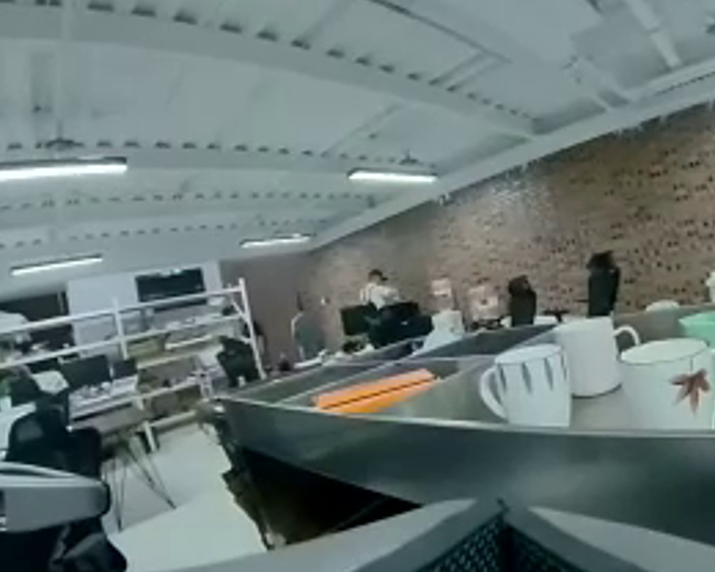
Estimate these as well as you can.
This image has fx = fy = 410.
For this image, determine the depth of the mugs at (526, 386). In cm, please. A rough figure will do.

38 centimeters.

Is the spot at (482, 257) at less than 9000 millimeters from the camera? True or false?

True.

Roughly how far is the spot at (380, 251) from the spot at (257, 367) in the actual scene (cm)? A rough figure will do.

244 centimeters.

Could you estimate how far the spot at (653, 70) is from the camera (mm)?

2882 millimeters.

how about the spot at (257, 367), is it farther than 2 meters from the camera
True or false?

True.

